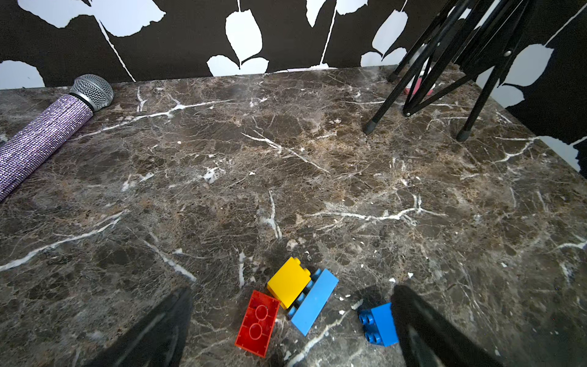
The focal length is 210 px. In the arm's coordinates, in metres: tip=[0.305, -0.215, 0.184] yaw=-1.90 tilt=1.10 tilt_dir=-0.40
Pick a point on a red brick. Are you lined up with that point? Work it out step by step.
Red brick: pixel (256, 322)
Where the gripper would land if lowered straight down: (270, 317)
Gap right in the picture ≈ -0.014 m
Gap up in the picture ≈ -0.004 m
Picture right, in the arm's axes = (cos(yaw), sin(yaw)) = (cos(-1.90), sin(-1.90)) = (-0.323, -0.946)
Picture up, in the arm's axes = (-sin(yaw), cos(yaw)) = (0.946, -0.323)
Move = gap right × picture right + gap up × picture up = -0.014 × (-0.323, -0.946) + (-0.004) × (0.946, -0.323) = (0.001, 0.015) m
Goal = tip + move = (0.305, -0.215) + (0.001, 0.015) = (0.306, -0.200) m
Length of the move = √(0.001² + 0.015²) = 0.015 m
Lined up (within 0.02 m)? 0.015 < 0.02, so yes
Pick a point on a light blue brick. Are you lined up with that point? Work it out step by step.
Light blue brick: pixel (314, 298)
Where the gripper would land if lowered straight down: (270, 317)
Gap right in the picture ≈ 0.045 m
Gap up in the picture ≈ 0.016 m
Picture right, in the arm's axes = (cos(yaw), sin(yaw)) = (cos(-1.90), sin(-1.90)) = (-0.323, -0.946)
Picture up, in the arm's axes = (-sin(yaw), cos(yaw)) = (0.946, -0.323)
Move = gap right × picture right + gap up × picture up = 0.045 × (-0.323, -0.946) + 0.016 × (0.946, -0.323) = (0.001, -0.048) m
Goal = tip + move = (0.305, -0.215) + (0.001, -0.048) = (0.306, -0.263) m
Length of the move = √(0.001² + (-0.048)²) = 0.048 m
Lined up (within 0.02 m)? 0.048 ≥ 0.02, so no
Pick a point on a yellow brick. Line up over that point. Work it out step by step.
Yellow brick: pixel (289, 281)
Where the gripper would land if lowered straight down: (270, 317)
Gap right in the picture ≈ 0.018 m
Gap up in the picture ≈ 0.031 m
Picture right, in the arm's axes = (cos(yaw), sin(yaw)) = (cos(-1.90), sin(-1.90)) = (-0.323, -0.946)
Picture up, in the arm's axes = (-sin(yaw), cos(yaw)) = (0.946, -0.323)
Move = gap right × picture right + gap up × picture up = 0.018 × (-0.323, -0.946) + 0.031 × (0.946, -0.323) = (0.024, -0.027) m
Goal = tip + move = (0.305, -0.215) + (0.024, -0.027) = (0.329, -0.242) m
Length of the move = √(0.024² + (-0.027)²) = 0.036 m
Lined up before moving (within 0.02 m)? 0.036 ≥ 0.02, so no
